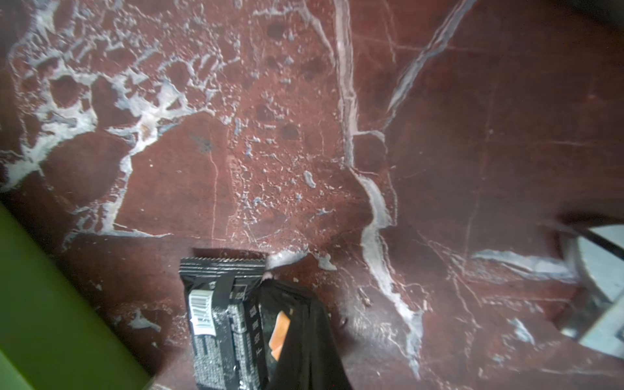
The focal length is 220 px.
Query: which one closer to camera, the point at (338,124) or the point at (109,274)?
Result: point at (338,124)
Query: How long would a straight line from the point at (497,87) to the point at (86,262) be? [centimeters]
Result: 28
Query: How do the point at (497,87) and the point at (86,262) compare, which is closer to the camera?
Result: point at (497,87)
Query: Need depth of the point at (306,199) from the camera. [centimeters]
Result: 13
